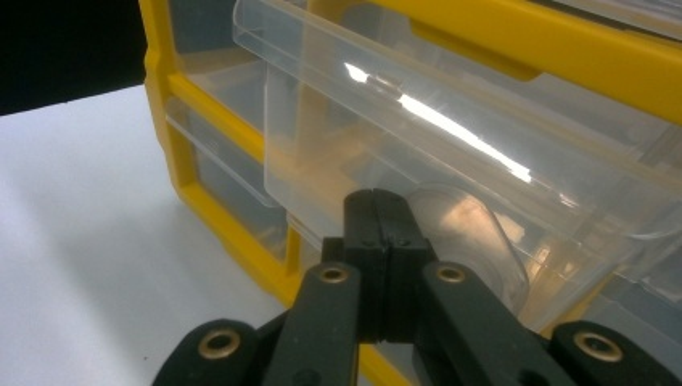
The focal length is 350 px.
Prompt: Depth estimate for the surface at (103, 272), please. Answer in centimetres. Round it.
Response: Its depth is about 25 cm.

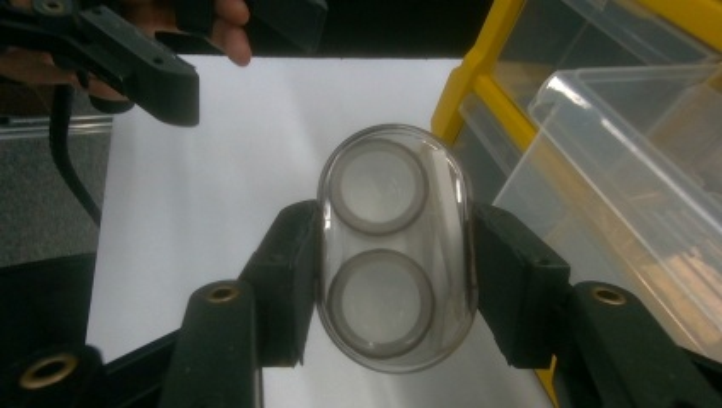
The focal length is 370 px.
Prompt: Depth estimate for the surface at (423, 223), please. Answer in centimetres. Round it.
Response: Its depth is about 8 cm.

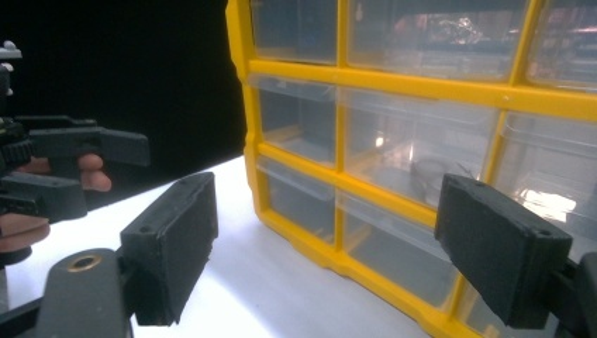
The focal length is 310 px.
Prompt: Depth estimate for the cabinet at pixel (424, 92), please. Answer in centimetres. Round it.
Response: Its depth is about 20 cm.

